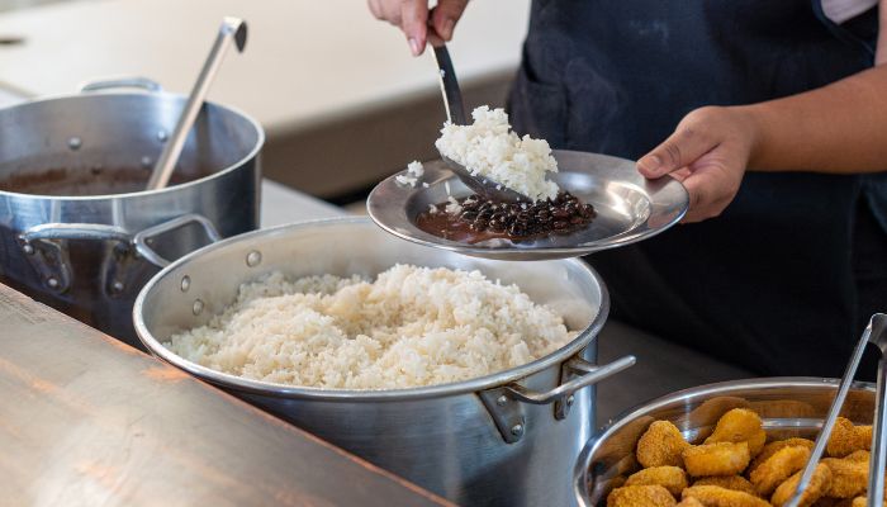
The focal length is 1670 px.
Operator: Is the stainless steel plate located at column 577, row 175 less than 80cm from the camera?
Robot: no
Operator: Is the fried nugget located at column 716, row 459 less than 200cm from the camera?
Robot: yes
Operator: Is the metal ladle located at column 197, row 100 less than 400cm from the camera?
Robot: yes
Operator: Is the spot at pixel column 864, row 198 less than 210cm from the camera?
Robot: yes
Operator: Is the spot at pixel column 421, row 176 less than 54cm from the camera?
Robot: no
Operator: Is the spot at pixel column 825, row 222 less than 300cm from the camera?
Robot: yes
